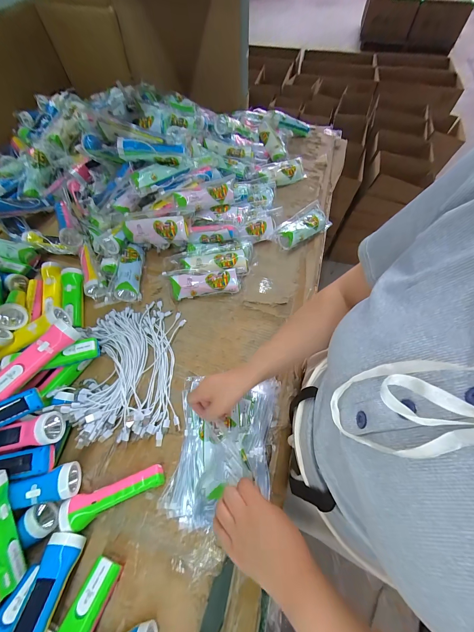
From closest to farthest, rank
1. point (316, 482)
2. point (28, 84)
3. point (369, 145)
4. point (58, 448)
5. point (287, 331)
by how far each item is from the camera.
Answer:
point (316, 482) < point (287, 331) < point (58, 448) < point (28, 84) < point (369, 145)

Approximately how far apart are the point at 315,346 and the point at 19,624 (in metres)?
0.557

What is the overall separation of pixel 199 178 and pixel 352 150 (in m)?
1.054

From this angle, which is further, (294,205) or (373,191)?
(373,191)

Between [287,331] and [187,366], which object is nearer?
[287,331]

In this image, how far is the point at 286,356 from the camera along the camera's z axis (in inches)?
15.90

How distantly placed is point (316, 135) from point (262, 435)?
110.4 centimetres

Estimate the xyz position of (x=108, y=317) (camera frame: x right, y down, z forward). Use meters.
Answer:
(-0.308, 0.002, 0.593)

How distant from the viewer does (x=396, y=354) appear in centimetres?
18.2

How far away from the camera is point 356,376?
0.201 meters

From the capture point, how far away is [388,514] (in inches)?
6.46

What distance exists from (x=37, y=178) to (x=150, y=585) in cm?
108.2

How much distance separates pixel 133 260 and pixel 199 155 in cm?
37.8

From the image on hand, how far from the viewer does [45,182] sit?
809 millimetres

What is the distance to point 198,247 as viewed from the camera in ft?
2.161

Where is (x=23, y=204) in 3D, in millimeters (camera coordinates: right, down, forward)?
(-648, -338, 749)

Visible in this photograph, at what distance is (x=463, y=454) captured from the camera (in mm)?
139

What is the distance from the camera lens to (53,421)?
17.65 inches

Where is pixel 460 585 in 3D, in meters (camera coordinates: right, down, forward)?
(0.114, 0.138, 0.127)

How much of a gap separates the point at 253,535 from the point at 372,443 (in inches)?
8.42

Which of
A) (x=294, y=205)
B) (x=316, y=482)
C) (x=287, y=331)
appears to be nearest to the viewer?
(x=316, y=482)

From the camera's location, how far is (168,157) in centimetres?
62.4

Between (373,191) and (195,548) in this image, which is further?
(373,191)
